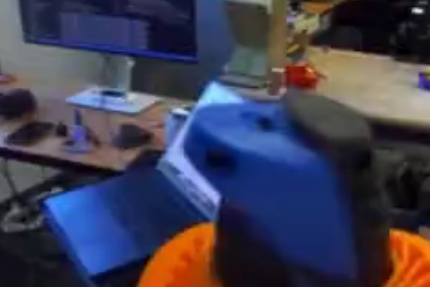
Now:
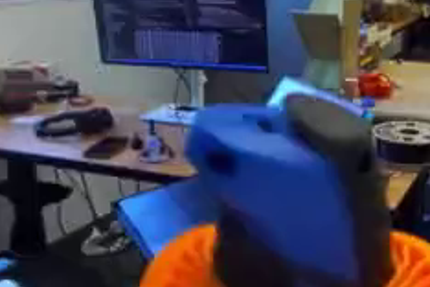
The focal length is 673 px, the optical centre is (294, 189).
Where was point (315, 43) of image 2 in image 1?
[243, 30]
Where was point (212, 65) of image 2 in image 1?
[139, 52]
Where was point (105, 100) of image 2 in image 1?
[28, 80]
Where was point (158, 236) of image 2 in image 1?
[85, 241]
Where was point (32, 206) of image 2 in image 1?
out of view
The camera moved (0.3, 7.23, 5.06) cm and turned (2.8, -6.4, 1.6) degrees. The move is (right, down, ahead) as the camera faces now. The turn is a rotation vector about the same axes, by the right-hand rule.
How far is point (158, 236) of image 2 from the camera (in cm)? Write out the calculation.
Same point in image 1: (85, 241)
Lens distortion: small
Corrected for the turn = (85, 241) rotated by (-2.8, 6.4, -1.6) degrees = (166, 277)
Shift in y = 277 - 236 = 41 px
Pixels from centre = 277 - 189 = 88 px
Depth = (focal length · move down - pixels from centre · move ahead) / shift = (673 · 7.23 - 88 · 5.06) / 41 = (4865.79 - 445.28) / 41 = 4420.51 / 41 = 107.8 cm
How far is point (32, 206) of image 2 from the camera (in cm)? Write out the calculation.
Same point in image 1: out of view, so can't triangulate
Estimated depth ≈ 204.4 cm
